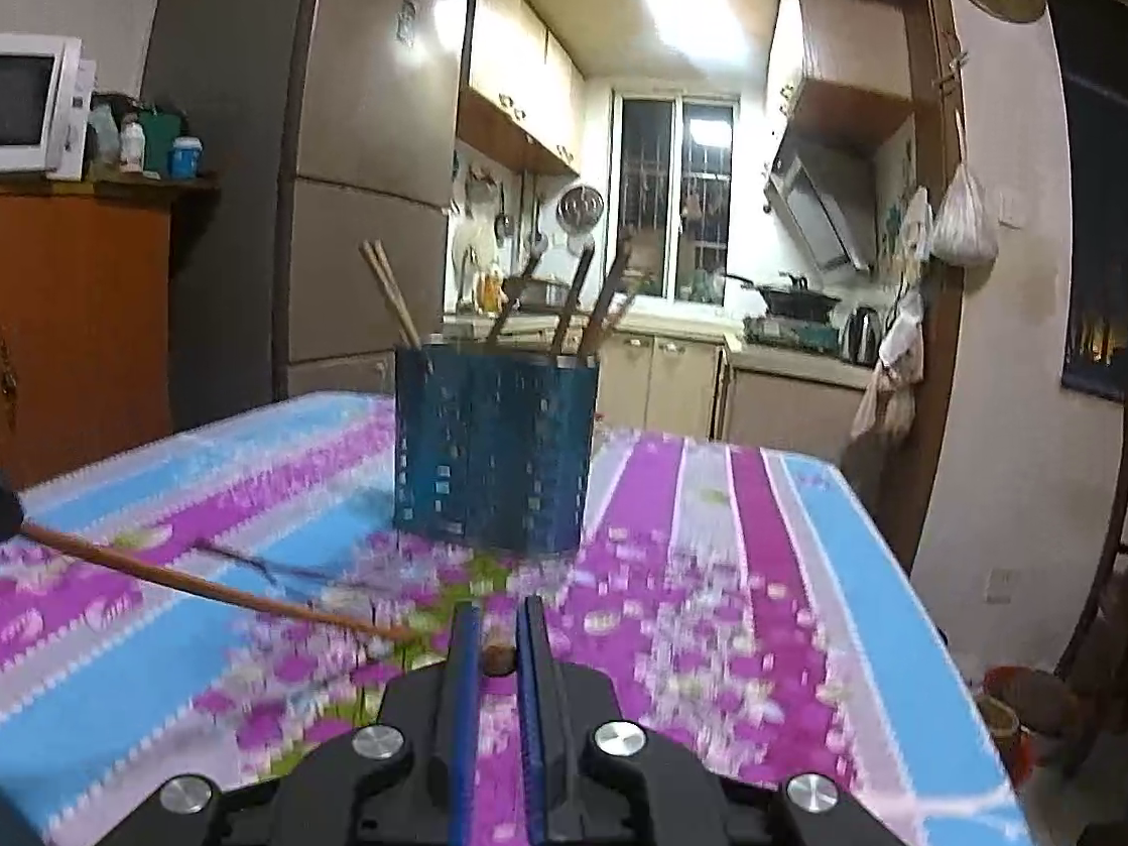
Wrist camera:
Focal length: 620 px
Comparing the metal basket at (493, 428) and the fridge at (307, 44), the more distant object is the fridge.
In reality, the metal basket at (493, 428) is 13.8 cm wide.
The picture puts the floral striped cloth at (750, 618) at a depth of 36.0 cm.
